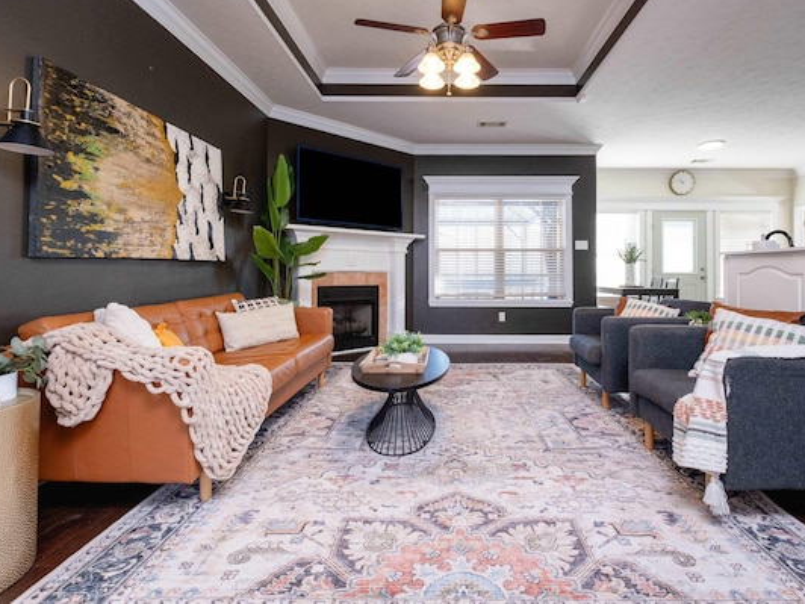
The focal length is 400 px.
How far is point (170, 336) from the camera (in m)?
2.137
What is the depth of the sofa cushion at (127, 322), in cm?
189.9
